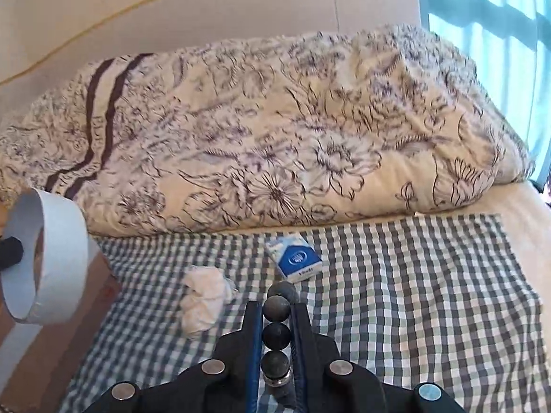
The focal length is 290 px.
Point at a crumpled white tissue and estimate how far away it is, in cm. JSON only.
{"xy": [205, 296], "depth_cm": 34.4}
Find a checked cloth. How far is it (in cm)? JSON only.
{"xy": [418, 320], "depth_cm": 28.9}
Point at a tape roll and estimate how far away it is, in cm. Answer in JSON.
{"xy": [53, 258], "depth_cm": 11.4}
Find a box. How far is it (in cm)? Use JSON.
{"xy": [39, 343], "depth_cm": 24.4}
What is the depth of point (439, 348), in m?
0.255
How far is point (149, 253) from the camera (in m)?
0.480
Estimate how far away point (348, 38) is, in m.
0.589
